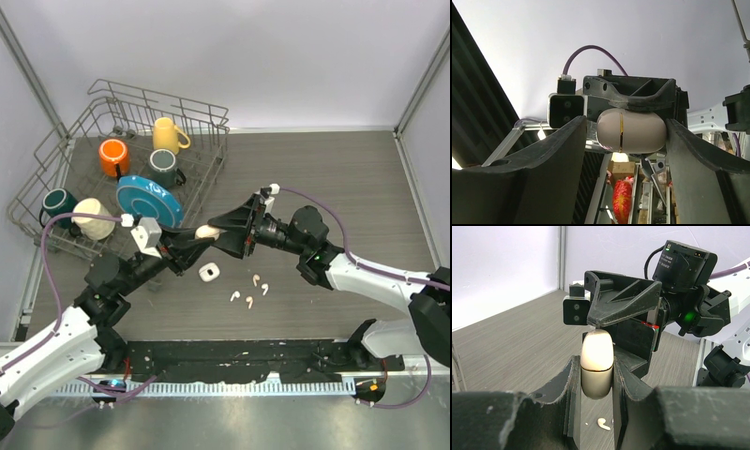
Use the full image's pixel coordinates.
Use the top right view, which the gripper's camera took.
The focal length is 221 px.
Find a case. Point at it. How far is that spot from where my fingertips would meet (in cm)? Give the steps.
Where the fingertips would meet: pixel (625, 121), depth ~ 14.9 cm
Case: pixel (639, 132), depth ~ 12.7 cm
Ahead = object depth - fingertip depth = 12.7 - 14.9 = -2.2 cm
Right of the fingertips ~ 0.9 cm
Down from the fingertips ~ 0.3 cm
Distance = sqrt(ahead**2 + right**2 + down**2) = sqrt((-2.2)**2 + 0.9**2 + 0.3**2) = 2.4 cm
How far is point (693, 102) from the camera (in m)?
0.800
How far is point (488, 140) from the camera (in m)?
2.201
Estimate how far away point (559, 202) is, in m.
0.091
